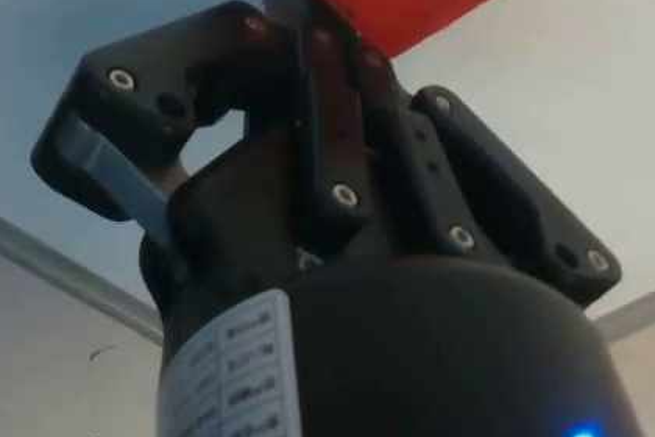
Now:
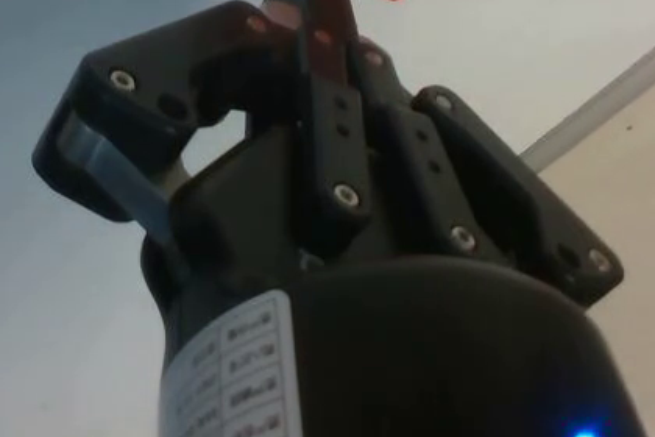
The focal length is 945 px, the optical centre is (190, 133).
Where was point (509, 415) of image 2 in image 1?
on the gripper
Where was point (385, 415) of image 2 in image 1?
on the gripper
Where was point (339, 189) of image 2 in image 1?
moved
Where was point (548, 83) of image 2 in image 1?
out of view
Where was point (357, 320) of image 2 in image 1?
on the gripper
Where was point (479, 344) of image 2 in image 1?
on the gripper
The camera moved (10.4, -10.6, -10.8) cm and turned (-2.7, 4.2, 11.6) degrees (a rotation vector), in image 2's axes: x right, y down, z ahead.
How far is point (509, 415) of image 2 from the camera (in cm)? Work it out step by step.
Match in image 1: it moves with the camera, so can't triangulate
Estimated depth ≈ 10.6 cm
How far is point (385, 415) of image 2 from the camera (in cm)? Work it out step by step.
Match in image 1: it moves with the camera, so can't triangulate
Estimated depth ≈ 10.5 cm
